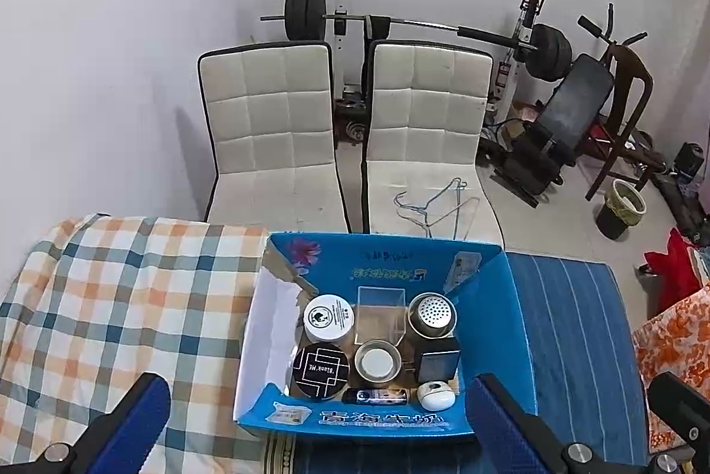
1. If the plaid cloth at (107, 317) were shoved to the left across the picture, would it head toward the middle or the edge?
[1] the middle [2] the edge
2
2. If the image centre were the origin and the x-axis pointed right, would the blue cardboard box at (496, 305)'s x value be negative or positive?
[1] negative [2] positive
2
